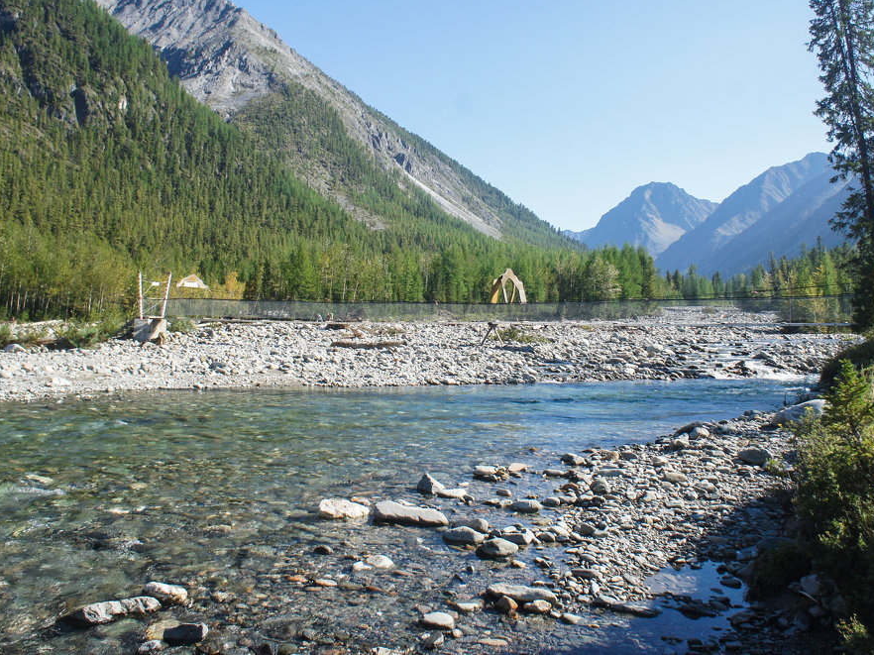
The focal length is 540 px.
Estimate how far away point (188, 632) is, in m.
4.484
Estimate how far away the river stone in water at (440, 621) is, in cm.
473.4
